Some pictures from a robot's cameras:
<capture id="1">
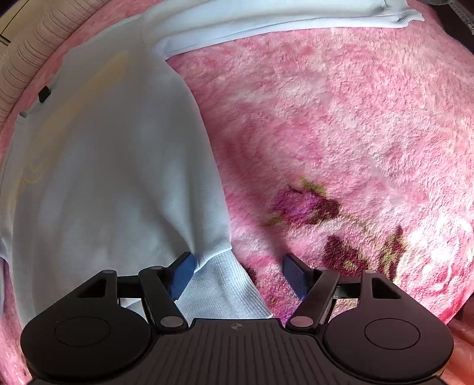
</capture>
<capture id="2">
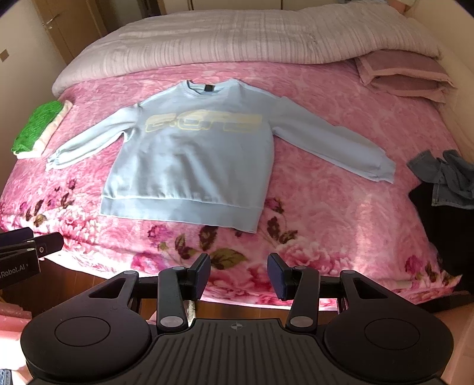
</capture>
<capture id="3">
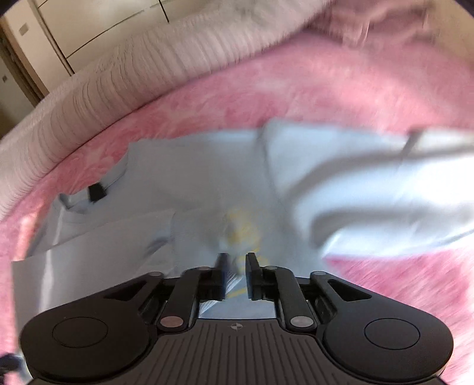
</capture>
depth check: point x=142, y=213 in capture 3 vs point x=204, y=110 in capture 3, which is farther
point x=204, y=110 in capture 3
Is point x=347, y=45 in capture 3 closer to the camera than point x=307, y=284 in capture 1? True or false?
False
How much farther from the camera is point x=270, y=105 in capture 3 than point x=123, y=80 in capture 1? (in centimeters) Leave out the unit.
9.6
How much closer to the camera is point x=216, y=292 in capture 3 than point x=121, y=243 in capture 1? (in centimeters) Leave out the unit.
6.2
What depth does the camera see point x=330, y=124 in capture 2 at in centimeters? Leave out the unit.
61.5
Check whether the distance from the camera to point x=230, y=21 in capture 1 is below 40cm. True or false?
True
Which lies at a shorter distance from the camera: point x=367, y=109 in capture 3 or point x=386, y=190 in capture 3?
point x=386, y=190 in capture 3
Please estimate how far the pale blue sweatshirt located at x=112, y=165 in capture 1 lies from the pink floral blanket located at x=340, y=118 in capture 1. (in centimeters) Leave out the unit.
21.1
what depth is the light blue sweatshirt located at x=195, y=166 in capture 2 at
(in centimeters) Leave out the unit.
55.5
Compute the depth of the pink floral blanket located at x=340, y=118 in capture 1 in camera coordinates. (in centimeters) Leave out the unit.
15.9
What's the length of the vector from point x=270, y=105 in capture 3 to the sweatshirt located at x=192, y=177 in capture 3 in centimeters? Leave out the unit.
15.9
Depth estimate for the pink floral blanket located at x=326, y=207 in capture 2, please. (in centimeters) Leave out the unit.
49.3
